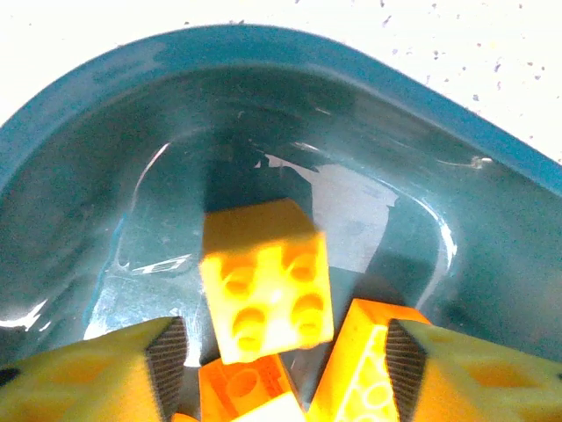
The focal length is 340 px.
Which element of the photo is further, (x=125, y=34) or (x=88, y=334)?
(x=88, y=334)

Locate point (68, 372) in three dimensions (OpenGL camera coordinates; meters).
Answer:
(-0.041, -0.031, -0.065)

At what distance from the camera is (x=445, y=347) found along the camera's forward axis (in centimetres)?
7.1

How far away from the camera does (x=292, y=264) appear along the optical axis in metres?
0.088

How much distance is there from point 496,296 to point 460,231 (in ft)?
0.090

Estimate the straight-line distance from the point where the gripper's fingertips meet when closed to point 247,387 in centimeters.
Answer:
4.1

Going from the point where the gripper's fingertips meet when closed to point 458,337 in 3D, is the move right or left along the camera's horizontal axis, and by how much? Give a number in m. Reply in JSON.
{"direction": "right", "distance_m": 0.039}

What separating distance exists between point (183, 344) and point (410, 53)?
120 millimetres

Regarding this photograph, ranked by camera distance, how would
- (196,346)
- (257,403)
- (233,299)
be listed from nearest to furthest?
1. (233,299)
2. (257,403)
3. (196,346)

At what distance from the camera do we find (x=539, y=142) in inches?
5.69

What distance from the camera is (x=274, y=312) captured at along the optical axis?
0.297 feet

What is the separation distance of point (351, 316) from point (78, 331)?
10.4 centimetres

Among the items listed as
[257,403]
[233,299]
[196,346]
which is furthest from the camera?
[196,346]

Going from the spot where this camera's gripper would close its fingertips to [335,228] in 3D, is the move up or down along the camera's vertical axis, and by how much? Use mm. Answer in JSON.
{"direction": "up", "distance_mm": 27}

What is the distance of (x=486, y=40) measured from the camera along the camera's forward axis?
0.412ft

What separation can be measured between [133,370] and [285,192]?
0.077 meters

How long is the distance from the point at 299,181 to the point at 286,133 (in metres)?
0.018

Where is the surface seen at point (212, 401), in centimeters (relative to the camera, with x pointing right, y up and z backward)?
(-2.4, -6.7, -11.9)

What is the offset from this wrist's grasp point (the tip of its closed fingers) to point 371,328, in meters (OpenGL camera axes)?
(0.032, -0.009, -0.032)

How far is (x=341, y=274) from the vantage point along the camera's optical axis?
0.140 meters

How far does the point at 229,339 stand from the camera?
0.089 metres

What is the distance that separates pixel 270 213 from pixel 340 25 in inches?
2.62

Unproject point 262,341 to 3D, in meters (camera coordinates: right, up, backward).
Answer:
(-0.005, -0.035, -0.091)

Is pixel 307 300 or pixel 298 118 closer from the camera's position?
pixel 307 300

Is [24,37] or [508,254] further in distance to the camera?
[508,254]

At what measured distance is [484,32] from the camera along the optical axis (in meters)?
0.124

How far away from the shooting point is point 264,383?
11.8 centimetres
